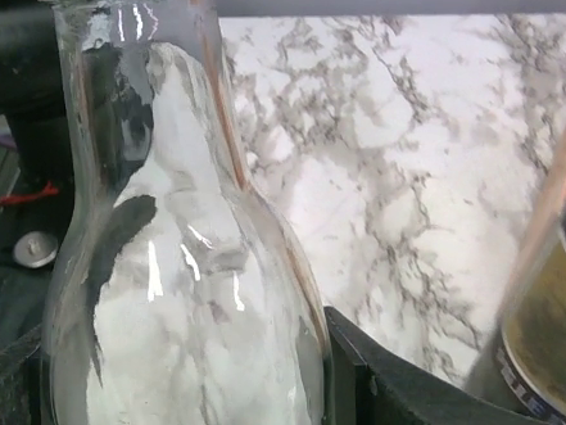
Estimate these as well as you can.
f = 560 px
Tell me how far into the scene the point at <501, 17> sits, measured from the camera. I need it in m. Just the number. 0.595
Could you check which is nearer to the camera, the point at <437, 247> or the point at <181, 298>? point at <181, 298>
Say the depth of the point at <457, 85>. I need it in m. Just the number. 0.506
The point at <348, 348> — depth in m? Just the number. 0.112
Find the distance between the point at <257, 243> and the camera. I need it in m. Just the number. 0.104
How far back from the lens is the point at <317, 75> in m? Just the number. 0.515
Distance of the point at <181, 298> relative to the point at <317, 75> in m? Just the number. 0.445
